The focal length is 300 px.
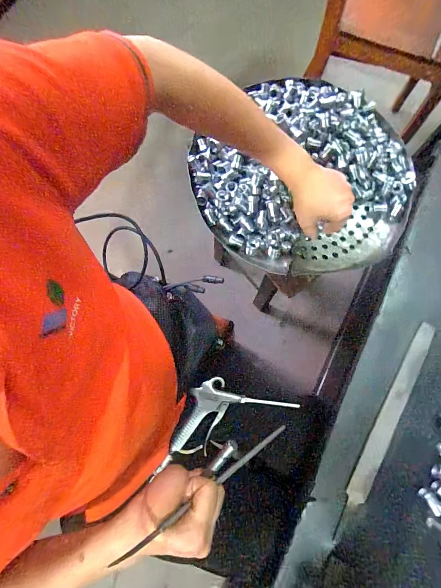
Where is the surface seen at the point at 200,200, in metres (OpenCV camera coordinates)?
(-0.034, -0.155, 0.506)

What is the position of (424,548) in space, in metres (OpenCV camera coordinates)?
(0.228, 0.284, 0.340)

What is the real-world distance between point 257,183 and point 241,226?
0.227ft

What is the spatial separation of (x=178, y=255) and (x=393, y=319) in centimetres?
79.4

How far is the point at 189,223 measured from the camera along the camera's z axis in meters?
1.089

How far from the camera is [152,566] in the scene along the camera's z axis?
935 millimetres

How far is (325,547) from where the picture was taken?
368 millimetres

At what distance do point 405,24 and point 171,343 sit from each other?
3.080 feet

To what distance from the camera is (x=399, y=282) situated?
46.1cm

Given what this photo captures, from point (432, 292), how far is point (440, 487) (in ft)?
0.858

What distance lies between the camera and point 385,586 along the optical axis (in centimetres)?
33.2

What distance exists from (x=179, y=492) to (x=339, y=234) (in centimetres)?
45.2

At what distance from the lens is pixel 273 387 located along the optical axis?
49.4cm

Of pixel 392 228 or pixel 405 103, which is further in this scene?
pixel 405 103

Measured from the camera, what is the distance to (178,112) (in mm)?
345

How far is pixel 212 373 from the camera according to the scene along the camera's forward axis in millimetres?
495

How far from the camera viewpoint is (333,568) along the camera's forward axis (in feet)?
1.180

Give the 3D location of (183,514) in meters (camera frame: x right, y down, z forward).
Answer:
(-0.032, 0.194, 0.268)

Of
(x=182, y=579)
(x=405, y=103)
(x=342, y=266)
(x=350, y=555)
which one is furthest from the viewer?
(x=405, y=103)

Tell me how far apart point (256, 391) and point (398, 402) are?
0.198m

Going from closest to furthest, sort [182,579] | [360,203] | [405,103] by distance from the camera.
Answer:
[360,203], [182,579], [405,103]

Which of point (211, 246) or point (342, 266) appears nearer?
point (342, 266)

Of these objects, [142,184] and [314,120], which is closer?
[314,120]
